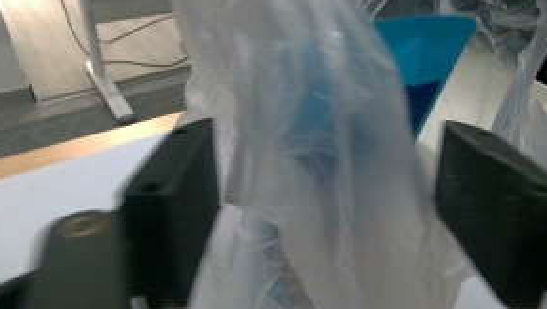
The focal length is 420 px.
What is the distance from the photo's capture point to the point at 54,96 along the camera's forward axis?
1.744 meters

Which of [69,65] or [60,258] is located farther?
[69,65]

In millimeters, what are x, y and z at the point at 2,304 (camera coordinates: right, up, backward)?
(-44, -24, -69)

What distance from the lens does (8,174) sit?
504mm

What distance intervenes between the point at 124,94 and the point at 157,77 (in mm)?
198

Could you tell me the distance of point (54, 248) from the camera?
7.0 centimetres

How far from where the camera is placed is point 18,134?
154.4 centimetres

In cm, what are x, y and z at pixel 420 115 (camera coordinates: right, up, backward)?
(11.4, 3.0, -31.5)

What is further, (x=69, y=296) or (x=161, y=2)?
(x=161, y=2)

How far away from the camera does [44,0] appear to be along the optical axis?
2460 millimetres

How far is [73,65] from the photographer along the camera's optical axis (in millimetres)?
1945

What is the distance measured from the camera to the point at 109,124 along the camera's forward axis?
1631 millimetres

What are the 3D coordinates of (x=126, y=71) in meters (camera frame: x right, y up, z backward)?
(-0.672, 0.382, -1.955)

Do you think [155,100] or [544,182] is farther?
[155,100]

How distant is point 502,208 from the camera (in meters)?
0.081

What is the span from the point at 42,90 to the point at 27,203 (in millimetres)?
1512

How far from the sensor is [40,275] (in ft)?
0.211

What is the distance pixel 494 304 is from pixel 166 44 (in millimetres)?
2097

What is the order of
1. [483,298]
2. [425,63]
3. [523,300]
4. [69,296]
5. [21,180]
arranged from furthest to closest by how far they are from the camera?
[21,180], [483,298], [425,63], [523,300], [69,296]

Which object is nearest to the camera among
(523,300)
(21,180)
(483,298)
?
(523,300)

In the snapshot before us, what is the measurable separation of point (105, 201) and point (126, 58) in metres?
1.748

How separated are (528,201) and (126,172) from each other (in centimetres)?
48.5

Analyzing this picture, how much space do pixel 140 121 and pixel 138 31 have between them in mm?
855
